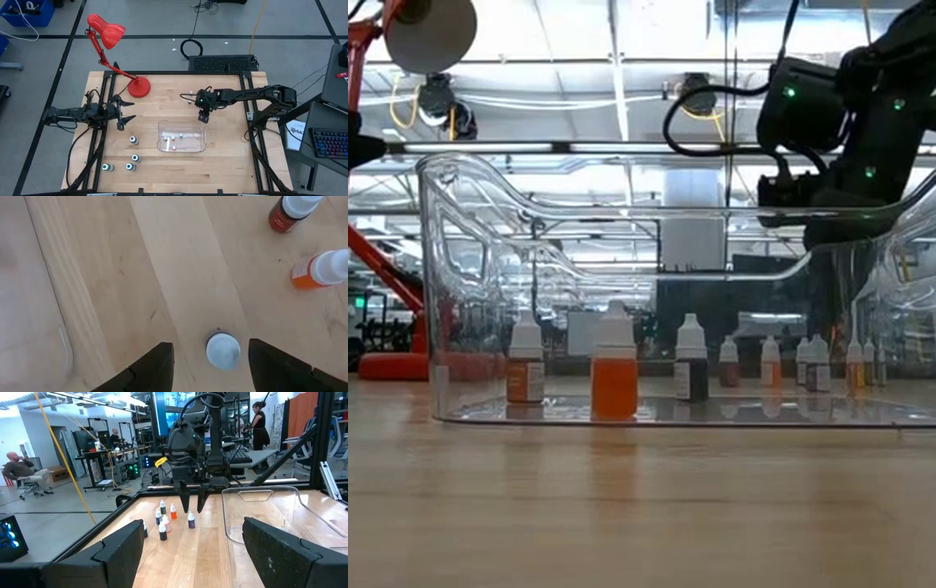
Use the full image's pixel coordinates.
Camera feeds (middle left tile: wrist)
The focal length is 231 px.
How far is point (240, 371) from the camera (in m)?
0.147
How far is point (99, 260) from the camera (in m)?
0.156
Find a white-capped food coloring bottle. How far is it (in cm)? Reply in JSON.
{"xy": [223, 349], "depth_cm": 11.3}
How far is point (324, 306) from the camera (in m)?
0.146
